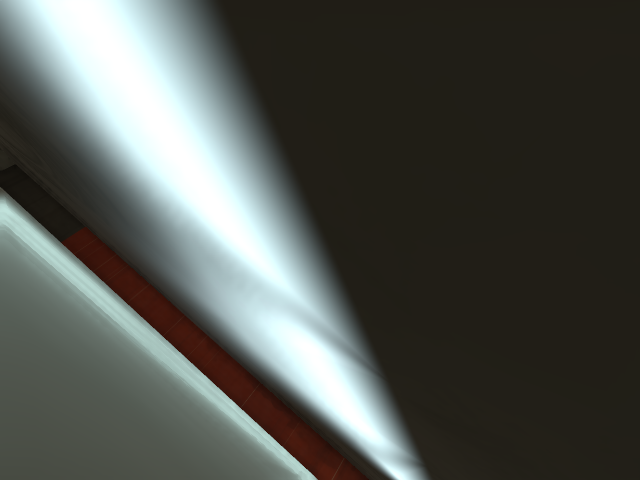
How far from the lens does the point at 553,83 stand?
0.116 m

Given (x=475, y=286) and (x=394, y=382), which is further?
(x=394, y=382)

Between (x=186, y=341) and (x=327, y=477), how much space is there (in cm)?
105.2

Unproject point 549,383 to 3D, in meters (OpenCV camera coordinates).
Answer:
(0.172, 0.107, 0.231)

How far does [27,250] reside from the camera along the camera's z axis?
0.508 ft

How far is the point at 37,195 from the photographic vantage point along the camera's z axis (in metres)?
2.024

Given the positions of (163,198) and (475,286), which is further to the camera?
(163,198)

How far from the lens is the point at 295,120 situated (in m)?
0.211

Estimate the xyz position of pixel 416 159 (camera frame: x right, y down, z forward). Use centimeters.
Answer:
(5.4, -4.5, 17.3)

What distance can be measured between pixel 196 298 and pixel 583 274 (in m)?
1.094

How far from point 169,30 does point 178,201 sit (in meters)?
0.293

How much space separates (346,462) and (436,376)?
167.7 centimetres

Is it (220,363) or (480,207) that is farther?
(220,363)

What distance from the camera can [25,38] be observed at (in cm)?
41.8

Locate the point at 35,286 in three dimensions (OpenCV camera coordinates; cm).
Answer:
(-8.5, 1.4, 9.2)

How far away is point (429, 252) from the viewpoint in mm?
216

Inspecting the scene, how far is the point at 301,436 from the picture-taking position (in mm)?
1670

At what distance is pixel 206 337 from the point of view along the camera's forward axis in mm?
1813

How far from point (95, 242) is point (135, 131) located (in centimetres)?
195.6

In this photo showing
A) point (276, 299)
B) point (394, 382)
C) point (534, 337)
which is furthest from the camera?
point (276, 299)

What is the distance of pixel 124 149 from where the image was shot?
0.475 metres

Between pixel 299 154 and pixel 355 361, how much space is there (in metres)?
0.356

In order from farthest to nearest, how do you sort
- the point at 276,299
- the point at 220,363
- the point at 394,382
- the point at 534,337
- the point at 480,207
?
the point at 220,363 → the point at 276,299 → the point at 394,382 → the point at 534,337 → the point at 480,207
